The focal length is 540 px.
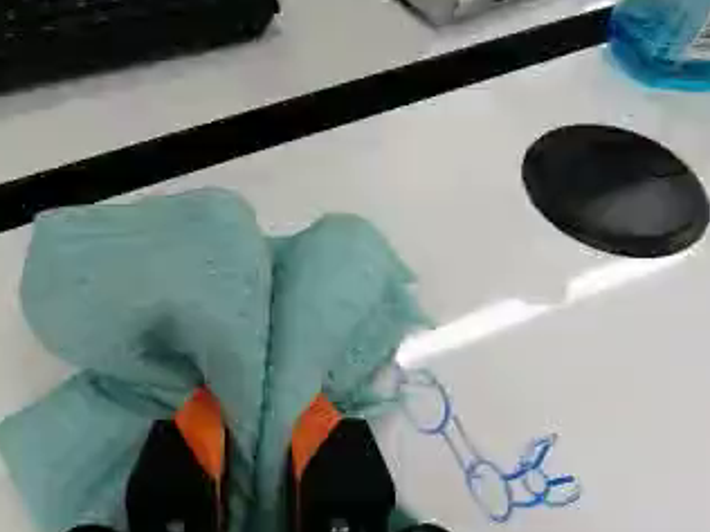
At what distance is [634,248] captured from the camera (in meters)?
0.28

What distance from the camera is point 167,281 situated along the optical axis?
0.15 m

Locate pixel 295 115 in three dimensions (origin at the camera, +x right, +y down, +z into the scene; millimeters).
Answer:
(-36, -86, 315)

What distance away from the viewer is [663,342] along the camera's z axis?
0.26 metres

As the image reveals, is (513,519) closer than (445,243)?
Yes

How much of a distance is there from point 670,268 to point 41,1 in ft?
1.17

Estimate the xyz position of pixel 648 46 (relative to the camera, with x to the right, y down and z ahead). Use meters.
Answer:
(0.161, -0.122, 0.347)

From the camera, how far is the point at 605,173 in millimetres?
309

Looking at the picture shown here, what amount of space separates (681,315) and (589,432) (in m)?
0.08

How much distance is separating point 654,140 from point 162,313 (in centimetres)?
29.7

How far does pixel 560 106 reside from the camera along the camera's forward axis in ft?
1.12

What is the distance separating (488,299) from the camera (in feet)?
0.84

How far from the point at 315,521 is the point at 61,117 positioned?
26.1 cm

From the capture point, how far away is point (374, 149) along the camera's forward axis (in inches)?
11.91

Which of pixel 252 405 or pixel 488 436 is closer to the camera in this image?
pixel 252 405

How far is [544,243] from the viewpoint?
27.9 centimetres

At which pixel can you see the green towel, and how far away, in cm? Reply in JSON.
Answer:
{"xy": [250, 297], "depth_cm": 14.0}

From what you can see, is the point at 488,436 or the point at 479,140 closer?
the point at 488,436

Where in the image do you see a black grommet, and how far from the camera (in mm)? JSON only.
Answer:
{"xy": [614, 189], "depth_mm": 303}
